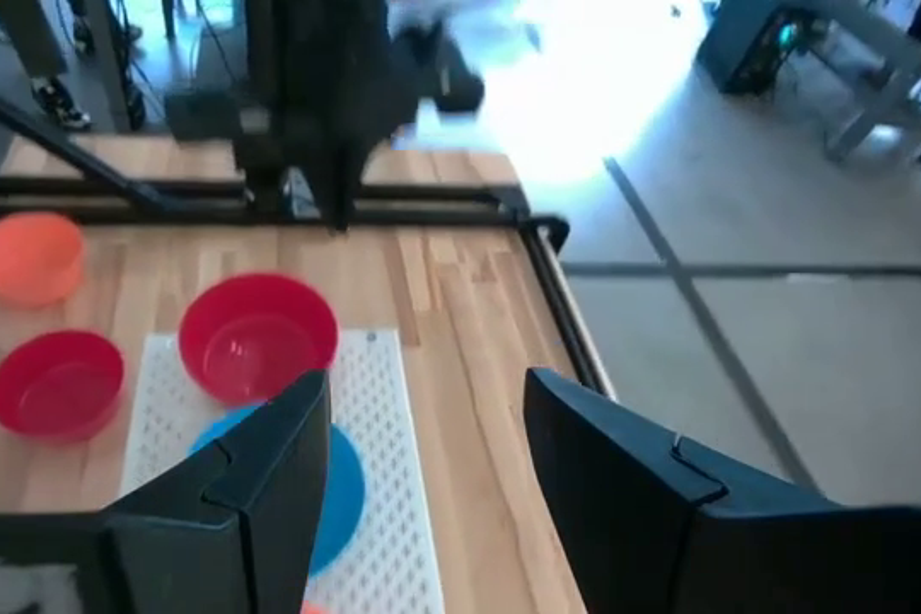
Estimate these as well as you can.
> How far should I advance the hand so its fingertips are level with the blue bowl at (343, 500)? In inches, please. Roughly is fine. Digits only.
8
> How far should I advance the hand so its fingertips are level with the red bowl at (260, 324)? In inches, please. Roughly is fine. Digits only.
13
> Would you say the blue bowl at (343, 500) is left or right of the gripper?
left
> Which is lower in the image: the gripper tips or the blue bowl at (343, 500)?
The blue bowl at (343, 500)
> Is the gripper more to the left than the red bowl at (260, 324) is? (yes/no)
No
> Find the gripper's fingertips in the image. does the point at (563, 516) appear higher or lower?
Lower
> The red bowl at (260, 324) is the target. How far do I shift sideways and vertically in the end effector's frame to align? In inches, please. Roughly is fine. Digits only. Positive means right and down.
-5, 5
